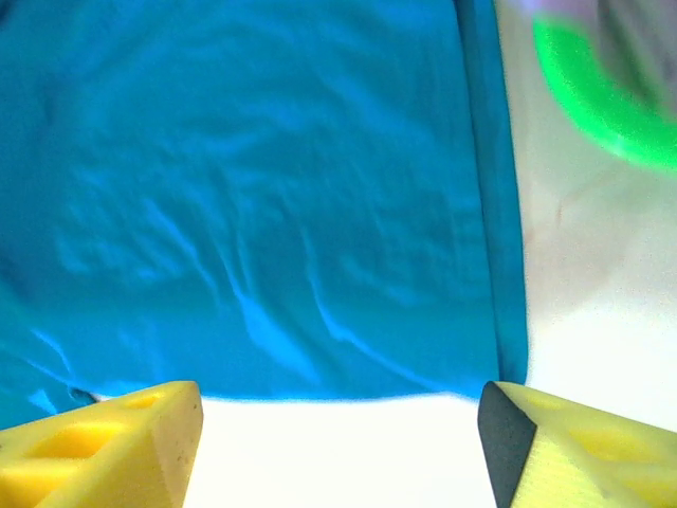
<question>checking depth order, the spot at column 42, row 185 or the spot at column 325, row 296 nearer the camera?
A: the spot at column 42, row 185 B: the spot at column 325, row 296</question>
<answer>B: the spot at column 325, row 296</answer>
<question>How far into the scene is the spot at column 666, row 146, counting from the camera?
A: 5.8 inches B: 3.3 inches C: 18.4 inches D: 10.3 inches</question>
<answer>A: 5.8 inches</answer>
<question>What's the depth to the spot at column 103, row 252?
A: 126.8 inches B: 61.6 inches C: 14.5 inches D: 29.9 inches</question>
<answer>C: 14.5 inches</answer>
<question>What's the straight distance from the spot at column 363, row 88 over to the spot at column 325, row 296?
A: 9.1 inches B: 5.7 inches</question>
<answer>B: 5.7 inches</answer>
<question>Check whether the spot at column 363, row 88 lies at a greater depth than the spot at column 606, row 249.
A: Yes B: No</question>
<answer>A: Yes</answer>
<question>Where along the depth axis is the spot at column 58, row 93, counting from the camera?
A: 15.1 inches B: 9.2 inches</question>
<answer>A: 15.1 inches</answer>
